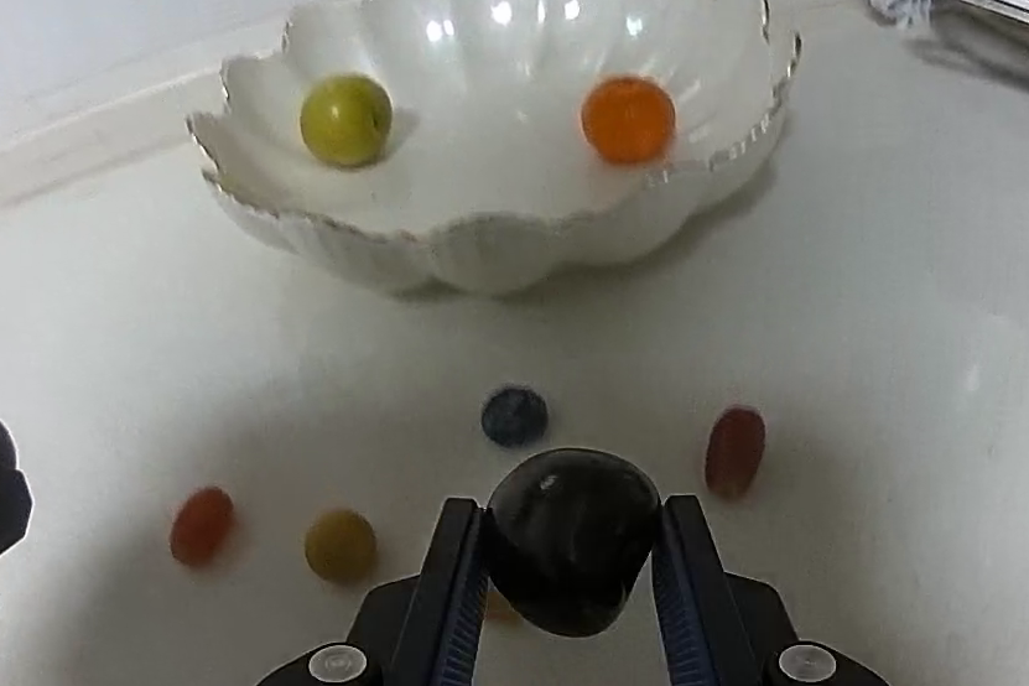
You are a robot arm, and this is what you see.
(1) Someone behind the camera is looking at the blue berry. Which way should they turn their head to see the green fruit at (x=348, y=113), left or right?
Solution: Left.
(2) To set a block down between the blue berry and the green fruit at (x=348, y=113) in the image, which side of the blue berry should it go on, left or right?
Solution: Left.
